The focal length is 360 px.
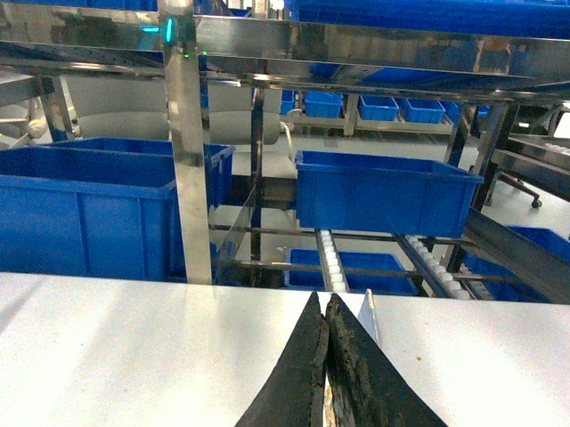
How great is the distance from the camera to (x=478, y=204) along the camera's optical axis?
1078mm

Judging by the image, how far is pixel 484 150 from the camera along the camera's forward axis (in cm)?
102.7

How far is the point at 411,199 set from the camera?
0.874 meters

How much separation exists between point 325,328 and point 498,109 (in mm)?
1125

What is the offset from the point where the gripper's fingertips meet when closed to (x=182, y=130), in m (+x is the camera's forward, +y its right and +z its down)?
(0.307, -0.132, -0.129)

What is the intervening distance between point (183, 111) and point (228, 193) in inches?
28.54

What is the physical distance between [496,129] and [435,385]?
86.2cm

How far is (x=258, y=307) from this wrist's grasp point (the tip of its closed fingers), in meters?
0.400

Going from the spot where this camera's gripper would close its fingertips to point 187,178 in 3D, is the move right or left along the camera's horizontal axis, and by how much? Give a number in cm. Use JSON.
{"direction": "left", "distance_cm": 13.4}

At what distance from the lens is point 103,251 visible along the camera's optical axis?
57.3 cm

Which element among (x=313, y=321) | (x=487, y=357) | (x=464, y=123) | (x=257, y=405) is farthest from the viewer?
(x=464, y=123)

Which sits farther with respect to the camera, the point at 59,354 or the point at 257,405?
the point at 59,354

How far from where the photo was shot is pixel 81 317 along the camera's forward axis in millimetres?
456

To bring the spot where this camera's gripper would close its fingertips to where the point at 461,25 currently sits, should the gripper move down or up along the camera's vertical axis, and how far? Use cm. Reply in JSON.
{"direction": "up", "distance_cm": 22.9}

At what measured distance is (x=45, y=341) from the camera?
1.379 feet

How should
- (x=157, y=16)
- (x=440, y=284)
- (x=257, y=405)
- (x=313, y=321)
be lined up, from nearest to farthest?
(x=257, y=405) < (x=313, y=321) < (x=157, y=16) < (x=440, y=284)

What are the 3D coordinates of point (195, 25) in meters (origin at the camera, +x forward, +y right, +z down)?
(0.359, -0.095, -0.201)

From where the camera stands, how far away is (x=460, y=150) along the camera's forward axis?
1050 mm

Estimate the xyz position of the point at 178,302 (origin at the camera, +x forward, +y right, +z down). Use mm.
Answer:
(486, -151, 107)

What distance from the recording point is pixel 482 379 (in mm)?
405

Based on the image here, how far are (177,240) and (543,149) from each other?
3.036 feet

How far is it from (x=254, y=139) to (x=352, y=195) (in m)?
0.377

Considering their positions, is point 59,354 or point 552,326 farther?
point 552,326

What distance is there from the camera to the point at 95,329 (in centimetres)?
43.9

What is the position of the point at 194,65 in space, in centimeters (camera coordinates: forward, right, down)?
(37.7, -10.1, -16.8)

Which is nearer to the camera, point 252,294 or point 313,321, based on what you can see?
point 313,321

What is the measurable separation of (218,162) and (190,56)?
1.787ft
